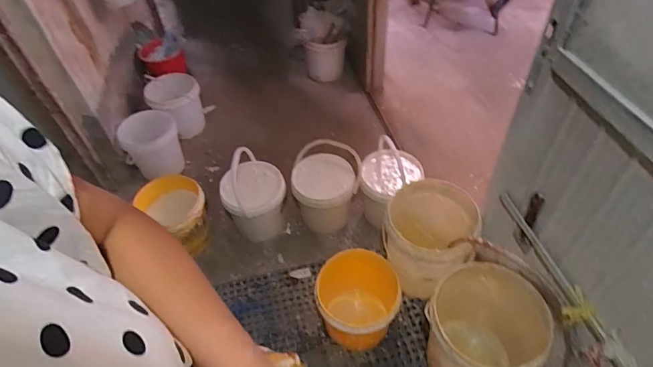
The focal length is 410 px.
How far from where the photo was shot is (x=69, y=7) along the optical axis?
1.762 meters

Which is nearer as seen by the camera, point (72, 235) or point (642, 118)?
point (72, 235)

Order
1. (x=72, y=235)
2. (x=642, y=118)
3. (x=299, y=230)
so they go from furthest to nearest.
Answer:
1. (x=299, y=230)
2. (x=642, y=118)
3. (x=72, y=235)

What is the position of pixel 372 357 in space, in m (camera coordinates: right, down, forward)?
(0.163, 0.616, 1.458)

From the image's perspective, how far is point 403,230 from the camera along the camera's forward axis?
1.495 metres

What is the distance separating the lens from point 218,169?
2240mm

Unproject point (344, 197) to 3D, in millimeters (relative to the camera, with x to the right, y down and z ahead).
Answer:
(76, 57, 1694)

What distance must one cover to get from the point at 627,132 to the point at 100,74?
6.643 ft

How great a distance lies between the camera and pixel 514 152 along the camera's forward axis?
120.7 cm

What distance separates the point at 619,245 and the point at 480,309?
61.2cm

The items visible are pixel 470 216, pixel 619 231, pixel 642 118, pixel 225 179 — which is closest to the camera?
pixel 642 118

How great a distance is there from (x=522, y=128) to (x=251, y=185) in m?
1.059

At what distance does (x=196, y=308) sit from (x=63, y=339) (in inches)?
6.07

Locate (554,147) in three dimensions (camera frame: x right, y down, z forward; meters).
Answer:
(0.575, -0.092, 1.035)

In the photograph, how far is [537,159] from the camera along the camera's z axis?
3.678 feet

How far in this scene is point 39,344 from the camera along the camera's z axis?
0.200 meters

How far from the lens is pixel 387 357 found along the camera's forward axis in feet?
4.777

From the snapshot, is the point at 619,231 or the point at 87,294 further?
the point at 619,231

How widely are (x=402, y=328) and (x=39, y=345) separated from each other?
1454mm

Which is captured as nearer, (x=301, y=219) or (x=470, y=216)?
(x=470, y=216)

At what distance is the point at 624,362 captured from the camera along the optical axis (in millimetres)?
909

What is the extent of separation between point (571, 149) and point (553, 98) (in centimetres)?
13.1

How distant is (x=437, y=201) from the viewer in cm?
156.1
